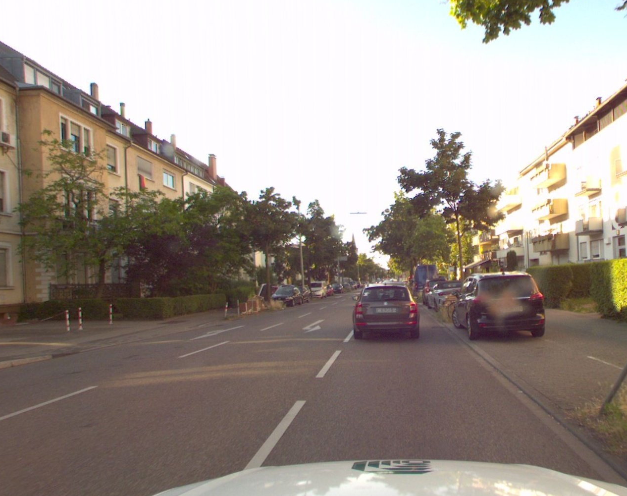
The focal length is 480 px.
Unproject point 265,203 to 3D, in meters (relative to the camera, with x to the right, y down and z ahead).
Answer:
(-2.87, -2.81, 32.77)

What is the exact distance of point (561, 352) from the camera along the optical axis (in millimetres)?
8617

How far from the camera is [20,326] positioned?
24.3 metres

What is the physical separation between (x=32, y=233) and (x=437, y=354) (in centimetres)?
2441

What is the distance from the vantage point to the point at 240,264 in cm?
3426

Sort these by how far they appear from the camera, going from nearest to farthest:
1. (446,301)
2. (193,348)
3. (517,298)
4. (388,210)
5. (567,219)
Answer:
(517,298) < (193,348) < (446,301) < (567,219) < (388,210)

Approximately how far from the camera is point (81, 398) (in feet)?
23.4

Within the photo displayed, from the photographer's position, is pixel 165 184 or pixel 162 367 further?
pixel 165 184

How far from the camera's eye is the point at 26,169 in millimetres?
25404

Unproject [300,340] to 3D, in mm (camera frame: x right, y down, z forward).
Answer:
(-231, 2365, 12416)

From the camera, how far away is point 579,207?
109 feet

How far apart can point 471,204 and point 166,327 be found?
13.6 m

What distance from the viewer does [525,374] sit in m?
6.81

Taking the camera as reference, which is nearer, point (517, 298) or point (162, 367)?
point (162, 367)

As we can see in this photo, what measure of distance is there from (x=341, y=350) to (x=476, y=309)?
326cm

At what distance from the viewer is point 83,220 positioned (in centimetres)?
3050

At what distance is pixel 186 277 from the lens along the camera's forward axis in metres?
30.8

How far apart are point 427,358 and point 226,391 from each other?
4.03 metres

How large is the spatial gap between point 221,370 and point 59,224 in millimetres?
22788

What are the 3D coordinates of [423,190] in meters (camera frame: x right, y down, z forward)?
(4.38, -2.19, 18.35)

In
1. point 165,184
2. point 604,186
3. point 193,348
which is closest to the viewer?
point 193,348

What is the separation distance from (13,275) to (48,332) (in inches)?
287

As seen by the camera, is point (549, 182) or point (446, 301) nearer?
point (446, 301)
